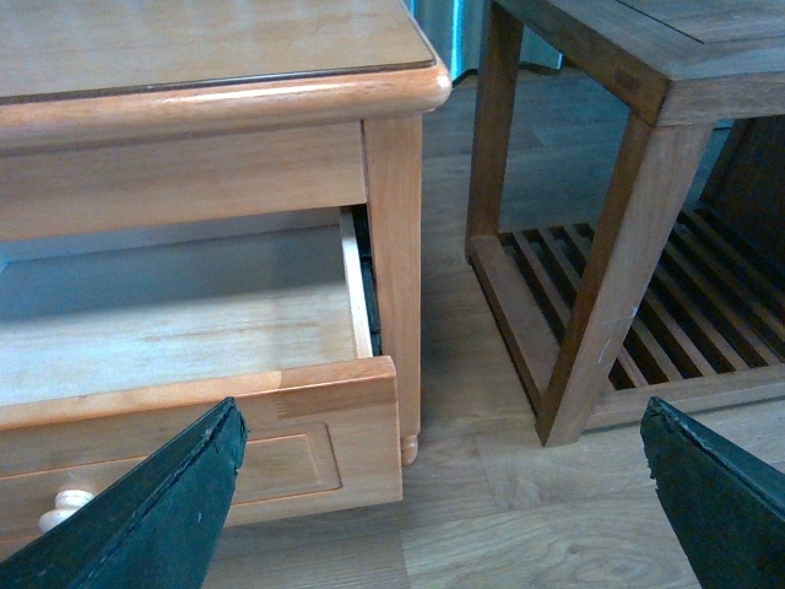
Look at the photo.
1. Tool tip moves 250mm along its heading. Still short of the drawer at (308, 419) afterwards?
no
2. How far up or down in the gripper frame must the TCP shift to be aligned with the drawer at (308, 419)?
down: 108mm
